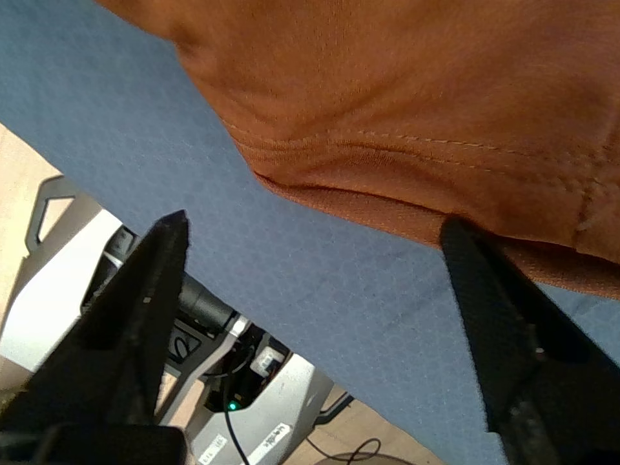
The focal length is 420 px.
the camera and point <148, 79> less than 9 cm apart?
A. Yes
B. No
B. No
Which has more distance from the camera: point <77, 133> or point <152, 59>?
A. point <152, 59>
B. point <77, 133>
B. point <77, 133>
Can you tell how far point <356, 184> is from the camera?
A. 21 cm
B. 13 cm
B. 13 cm
What's the depth of point <218, 170> in this frame?
A. 33 cm
B. 16 cm
B. 16 cm
Tell me how far into the scene point <200, 251> sits, measured from the camera.
A. 39 cm
B. 4 cm
C. 18 cm
D. 8 cm
C. 18 cm
i need the depth for point <65, 156>
A. 26 cm
B. 17 cm
B. 17 cm
I need the actual distance from point <77, 133> to point <152, 59>, not the on-screen one.
A. 10 cm
B. 19 cm
C. 36 cm
D. 5 cm
D. 5 cm
